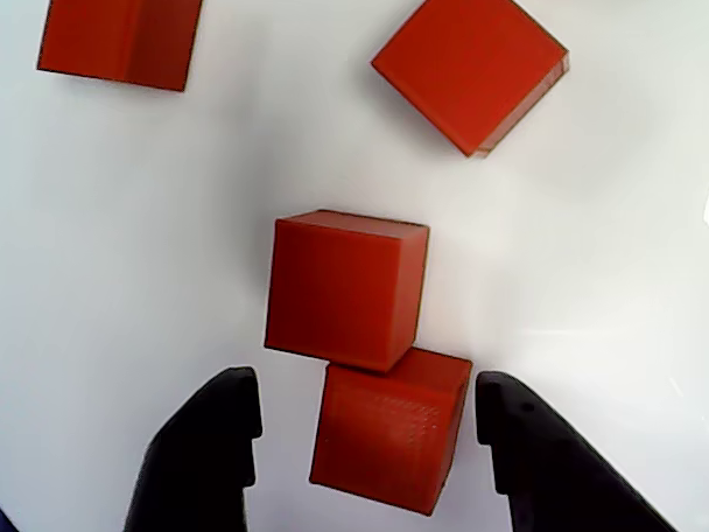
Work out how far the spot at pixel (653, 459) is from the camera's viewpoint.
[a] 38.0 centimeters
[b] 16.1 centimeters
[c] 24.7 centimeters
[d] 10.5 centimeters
[d] 10.5 centimeters
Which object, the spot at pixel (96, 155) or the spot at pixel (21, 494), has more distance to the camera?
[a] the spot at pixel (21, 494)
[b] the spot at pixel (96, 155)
[a] the spot at pixel (21, 494)
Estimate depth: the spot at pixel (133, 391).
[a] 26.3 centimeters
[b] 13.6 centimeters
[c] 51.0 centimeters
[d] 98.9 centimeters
[b] 13.6 centimeters
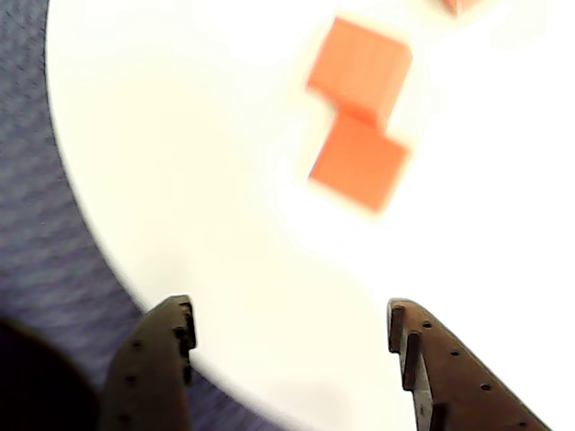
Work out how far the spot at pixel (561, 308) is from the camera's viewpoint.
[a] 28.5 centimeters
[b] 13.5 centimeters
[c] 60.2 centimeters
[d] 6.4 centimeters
[b] 13.5 centimeters
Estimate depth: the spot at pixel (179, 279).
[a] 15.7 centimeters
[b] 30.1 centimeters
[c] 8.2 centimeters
[a] 15.7 centimeters
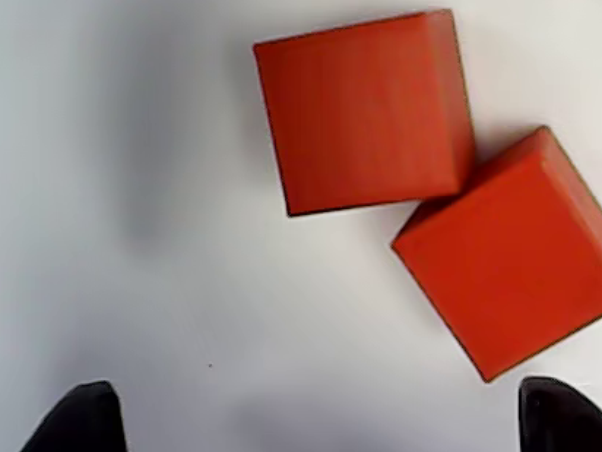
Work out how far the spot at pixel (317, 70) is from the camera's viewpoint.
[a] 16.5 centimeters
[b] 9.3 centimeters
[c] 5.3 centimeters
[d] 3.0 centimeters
[b] 9.3 centimeters
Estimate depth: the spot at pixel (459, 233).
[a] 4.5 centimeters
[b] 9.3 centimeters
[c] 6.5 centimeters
[b] 9.3 centimeters
